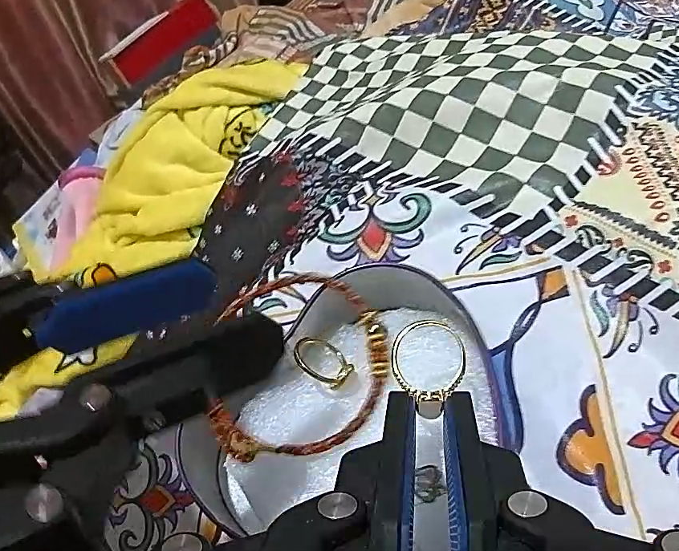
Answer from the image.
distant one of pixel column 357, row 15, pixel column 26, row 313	pixel column 357, row 15
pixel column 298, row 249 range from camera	212 mm
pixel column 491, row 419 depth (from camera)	130 mm
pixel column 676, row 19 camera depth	337 mm
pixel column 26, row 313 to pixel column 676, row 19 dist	517 mm
